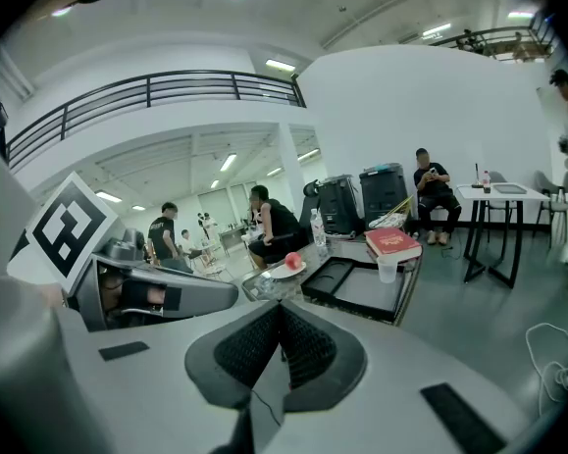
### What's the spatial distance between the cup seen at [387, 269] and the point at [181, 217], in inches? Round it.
238 in

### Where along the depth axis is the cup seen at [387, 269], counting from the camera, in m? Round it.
0.40 m

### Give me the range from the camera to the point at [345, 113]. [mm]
2305 mm

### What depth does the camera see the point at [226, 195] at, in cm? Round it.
571 cm

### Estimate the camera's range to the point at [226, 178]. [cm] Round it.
518 cm

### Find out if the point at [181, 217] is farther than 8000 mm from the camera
no

